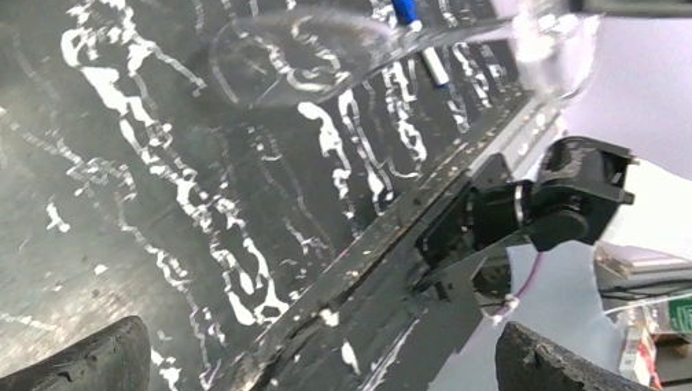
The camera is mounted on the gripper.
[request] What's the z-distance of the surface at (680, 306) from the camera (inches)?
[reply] approximately 33.1 in
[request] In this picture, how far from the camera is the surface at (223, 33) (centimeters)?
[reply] approximately 41.5 cm
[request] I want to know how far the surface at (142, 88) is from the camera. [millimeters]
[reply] approximately 359 mm
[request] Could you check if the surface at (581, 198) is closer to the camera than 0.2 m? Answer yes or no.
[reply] no
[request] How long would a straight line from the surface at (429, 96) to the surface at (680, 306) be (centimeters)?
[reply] approximately 52.8 cm
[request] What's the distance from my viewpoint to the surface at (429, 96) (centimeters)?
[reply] approximately 59.6 cm
